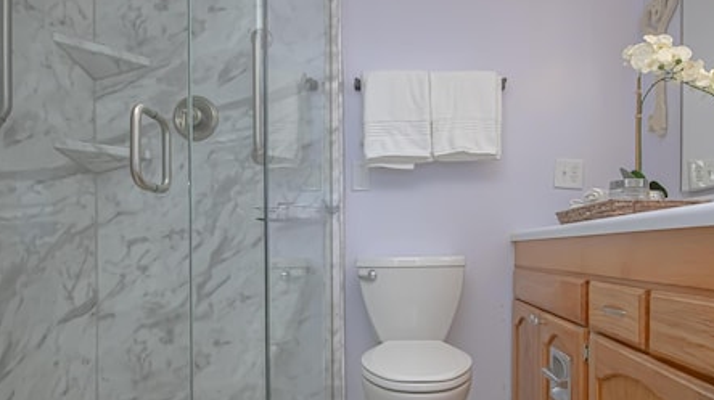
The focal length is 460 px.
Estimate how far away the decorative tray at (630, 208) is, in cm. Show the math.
Endpoints: (558, 222), (703, 201)
Actual size ≈ 36.2 cm
Size in the image = √((703 − 558)² + (222 − 201)²) = 147 px
Depth = focal length × actual size / size in the image = 460 × 36.2 / 147 = 113.3 cm
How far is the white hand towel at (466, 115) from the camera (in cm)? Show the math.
Endpoints: (466, 71), (466, 160)
Actual size ≈ 33.8 cm
Size in the image = 160 − 71 = 89 px
Depth = focal length × actual size / size in the image = 460 × 33.8 / 89 = 174.7 cm
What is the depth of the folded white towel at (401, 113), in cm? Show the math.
Endpoints: (396, 69), (396, 168)
Actual size ≈ 37.3 cm
Size in the image = 168 − 69 = 99 px
Depth = focal length × actual size / size in the image = 460 × 37.3 / 99 = 173.3 cm
